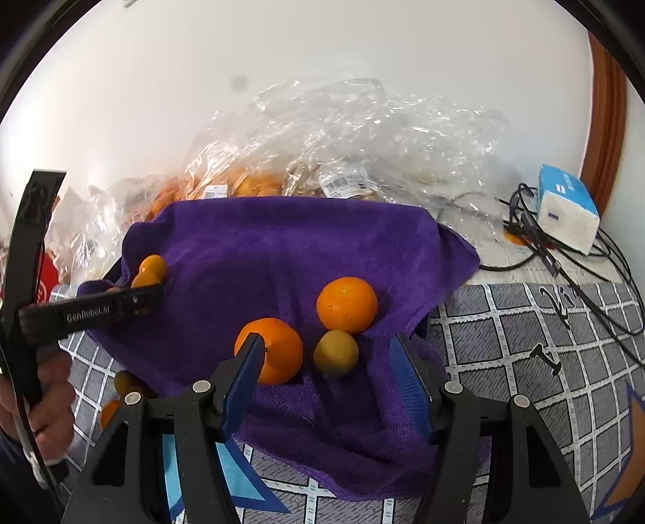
To get the purple towel at (x=242, y=260) to the position of the dull green-yellow round fruit at (x=337, y=350), move it in camera terms 8.8 centimetres to the right, 5.7 centimetres down and 9.5 centimetres back.
Along the image's vertical axis, the purple towel at (x=242, y=260) is displaced from the orange at (x=283, y=357) in this direction: up.
The depth of the purple towel at (x=242, y=260) relative to the orange at (x=283, y=357), from the camera's perspective: farther.
